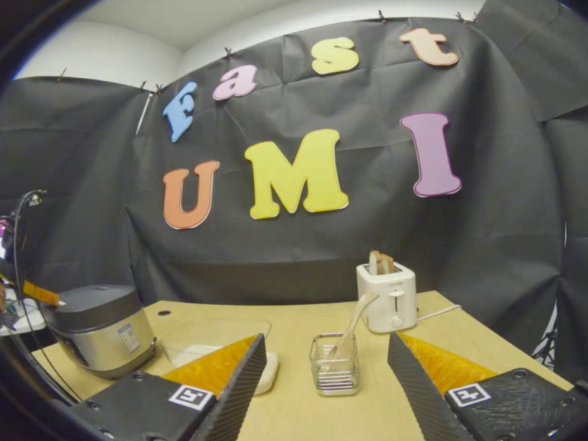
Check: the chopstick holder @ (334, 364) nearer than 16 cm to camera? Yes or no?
No.
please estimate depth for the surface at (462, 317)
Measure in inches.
Depth: 19.8 in.
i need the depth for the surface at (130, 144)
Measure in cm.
Roughly 106.4 cm.
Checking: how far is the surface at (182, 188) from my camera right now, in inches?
Depth: 40.2 in.
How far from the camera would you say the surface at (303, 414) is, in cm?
26.4 cm or so.
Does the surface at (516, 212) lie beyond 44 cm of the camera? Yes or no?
Yes.
